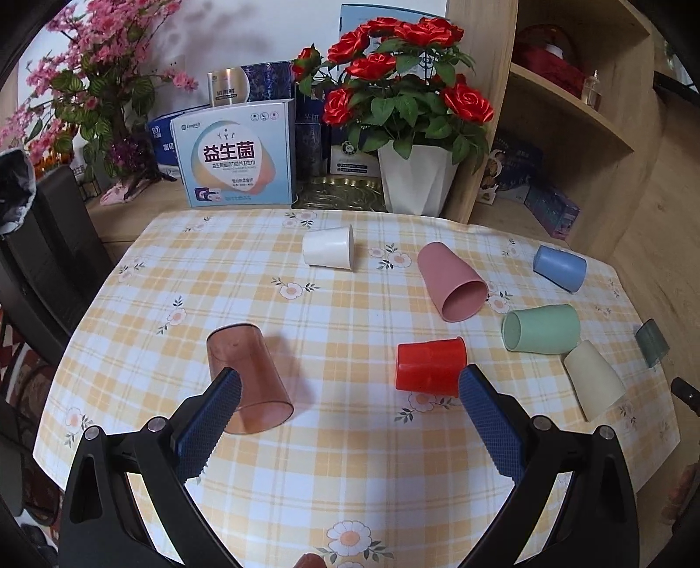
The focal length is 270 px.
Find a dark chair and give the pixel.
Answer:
(44, 261)

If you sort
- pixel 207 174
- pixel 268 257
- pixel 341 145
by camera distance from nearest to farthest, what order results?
pixel 268 257, pixel 207 174, pixel 341 145

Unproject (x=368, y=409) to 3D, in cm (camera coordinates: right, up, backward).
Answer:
(2.1, -12.2, -25.7)

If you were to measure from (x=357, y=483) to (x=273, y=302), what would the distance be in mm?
243

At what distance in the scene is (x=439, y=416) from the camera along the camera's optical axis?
0.253 meters

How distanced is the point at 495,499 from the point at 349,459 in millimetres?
164

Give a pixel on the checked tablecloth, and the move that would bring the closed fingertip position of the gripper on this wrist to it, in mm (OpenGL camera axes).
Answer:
[350, 458], offset (2, -125, -90)

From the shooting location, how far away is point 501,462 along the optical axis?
6.6 centimetres

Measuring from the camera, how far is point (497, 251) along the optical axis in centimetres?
46.7

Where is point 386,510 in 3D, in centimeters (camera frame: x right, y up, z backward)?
(3.5, -20.2, -18.3)

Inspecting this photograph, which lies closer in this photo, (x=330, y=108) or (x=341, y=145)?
(x=330, y=108)

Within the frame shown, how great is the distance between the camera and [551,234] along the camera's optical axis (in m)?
0.598

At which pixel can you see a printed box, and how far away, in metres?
[238,161], 0.497 metres

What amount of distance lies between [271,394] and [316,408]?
7.0cm

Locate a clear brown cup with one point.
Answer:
(249, 380)

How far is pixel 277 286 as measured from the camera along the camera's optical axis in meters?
0.367

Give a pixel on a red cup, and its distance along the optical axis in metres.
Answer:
[431, 365], 0.239 metres

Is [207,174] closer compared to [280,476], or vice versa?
[280,476]

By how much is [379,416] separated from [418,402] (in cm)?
4.5

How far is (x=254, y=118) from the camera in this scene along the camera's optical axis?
1.407 feet

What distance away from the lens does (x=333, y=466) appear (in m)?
0.214

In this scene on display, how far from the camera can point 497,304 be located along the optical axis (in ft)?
1.215
